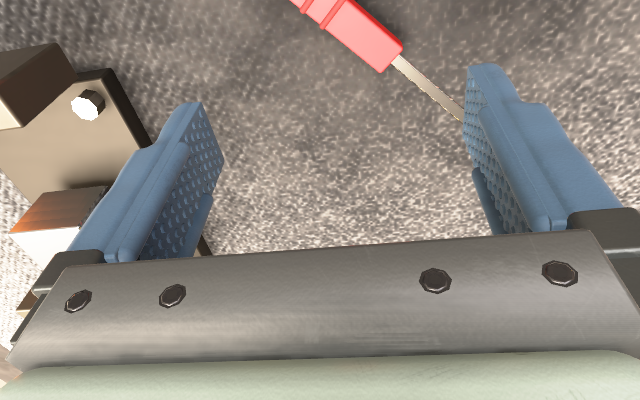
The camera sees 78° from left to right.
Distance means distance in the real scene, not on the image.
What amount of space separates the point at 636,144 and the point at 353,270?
341 millimetres

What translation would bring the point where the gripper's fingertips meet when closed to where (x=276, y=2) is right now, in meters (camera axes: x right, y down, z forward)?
(-0.032, -0.093, 0.100)

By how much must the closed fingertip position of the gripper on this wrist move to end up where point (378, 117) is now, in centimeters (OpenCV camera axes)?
(3.9, -3.1, 15.0)

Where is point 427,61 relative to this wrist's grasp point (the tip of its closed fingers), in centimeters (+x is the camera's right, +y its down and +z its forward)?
(6.8, -6.3, 12.0)

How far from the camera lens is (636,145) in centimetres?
30.6

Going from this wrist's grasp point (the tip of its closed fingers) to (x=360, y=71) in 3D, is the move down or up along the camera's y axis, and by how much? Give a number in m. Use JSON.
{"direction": "up", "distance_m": 0.058}

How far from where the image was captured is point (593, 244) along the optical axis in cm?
6.1

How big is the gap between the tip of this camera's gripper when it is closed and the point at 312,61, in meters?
0.14

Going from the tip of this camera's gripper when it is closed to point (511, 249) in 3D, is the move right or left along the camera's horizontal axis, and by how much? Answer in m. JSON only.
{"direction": "right", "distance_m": 0.025}

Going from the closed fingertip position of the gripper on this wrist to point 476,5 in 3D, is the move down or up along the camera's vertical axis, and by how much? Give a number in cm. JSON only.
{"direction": "up", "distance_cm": 8.9}

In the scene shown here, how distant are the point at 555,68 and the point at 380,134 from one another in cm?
12.5

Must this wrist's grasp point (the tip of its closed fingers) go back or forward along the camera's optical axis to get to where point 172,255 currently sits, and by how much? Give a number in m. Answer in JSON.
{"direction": "back", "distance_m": 0.032}

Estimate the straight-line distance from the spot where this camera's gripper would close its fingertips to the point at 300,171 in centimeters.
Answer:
19.0

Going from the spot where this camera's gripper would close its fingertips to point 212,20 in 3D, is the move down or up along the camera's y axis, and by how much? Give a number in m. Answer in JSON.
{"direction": "up", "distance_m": 0.086}

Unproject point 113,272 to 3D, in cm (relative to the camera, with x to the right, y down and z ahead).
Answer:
(-3.8, 1.3, 7.4)

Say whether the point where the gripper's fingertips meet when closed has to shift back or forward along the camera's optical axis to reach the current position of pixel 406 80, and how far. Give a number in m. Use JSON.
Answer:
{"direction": "forward", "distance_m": 0.130}

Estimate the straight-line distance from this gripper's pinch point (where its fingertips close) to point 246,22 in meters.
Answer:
0.15

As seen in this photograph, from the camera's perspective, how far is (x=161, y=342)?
6.1cm

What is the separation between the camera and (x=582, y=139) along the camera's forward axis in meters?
0.30

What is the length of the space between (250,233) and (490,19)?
0.885 ft
